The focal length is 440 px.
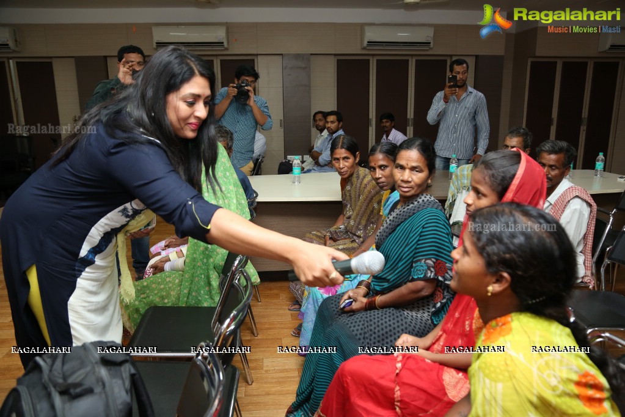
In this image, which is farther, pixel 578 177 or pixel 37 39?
pixel 37 39

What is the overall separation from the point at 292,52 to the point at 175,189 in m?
5.49

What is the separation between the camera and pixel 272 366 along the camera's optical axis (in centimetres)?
209

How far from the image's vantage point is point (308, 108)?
618 cm

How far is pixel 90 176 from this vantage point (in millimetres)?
991

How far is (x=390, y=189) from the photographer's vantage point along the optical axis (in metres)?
2.30

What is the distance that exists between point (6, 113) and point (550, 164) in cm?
680

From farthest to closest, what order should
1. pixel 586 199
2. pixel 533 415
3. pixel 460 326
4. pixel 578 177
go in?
pixel 578 177
pixel 586 199
pixel 460 326
pixel 533 415

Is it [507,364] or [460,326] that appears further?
[460,326]

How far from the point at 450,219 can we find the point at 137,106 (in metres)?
2.03

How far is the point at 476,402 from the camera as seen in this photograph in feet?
2.69

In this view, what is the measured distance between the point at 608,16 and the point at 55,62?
7.66m

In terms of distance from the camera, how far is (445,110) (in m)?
4.09

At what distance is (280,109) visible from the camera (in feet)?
20.3

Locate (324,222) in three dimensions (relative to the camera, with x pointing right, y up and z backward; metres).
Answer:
(0.08, -0.10, -3.00)

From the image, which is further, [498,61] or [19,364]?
[498,61]

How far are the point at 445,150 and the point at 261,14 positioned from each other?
3.35 metres

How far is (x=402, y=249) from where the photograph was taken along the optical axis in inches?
61.9

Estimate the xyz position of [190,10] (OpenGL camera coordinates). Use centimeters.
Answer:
(-161, 262, -574)

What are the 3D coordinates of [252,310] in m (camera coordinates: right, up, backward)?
(-0.36, -0.61, -2.60)

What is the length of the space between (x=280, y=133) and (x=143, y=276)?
408 centimetres

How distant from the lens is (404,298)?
60.2 inches

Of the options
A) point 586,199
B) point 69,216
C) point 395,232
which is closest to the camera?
point 69,216
